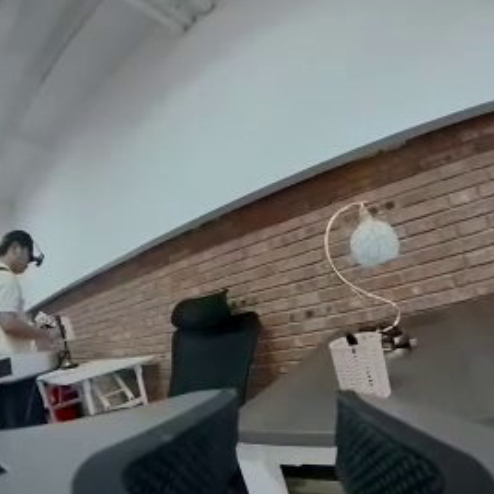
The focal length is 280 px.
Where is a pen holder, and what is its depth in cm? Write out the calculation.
Location: (358, 365)
Edges: (336, 371), (383, 361)
Size in the image = √((383 − 336)² + (371 − 361)²) = 48 px
Real size ≈ 7.7 cm
Distance = focal length × real size / size in the image = 280 × 7.7 / 48 = 44.9 cm
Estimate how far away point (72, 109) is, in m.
2.231
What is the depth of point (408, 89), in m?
0.927
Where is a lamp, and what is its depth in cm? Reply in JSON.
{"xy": [375, 240], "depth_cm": 70.6}
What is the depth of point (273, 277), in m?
1.318
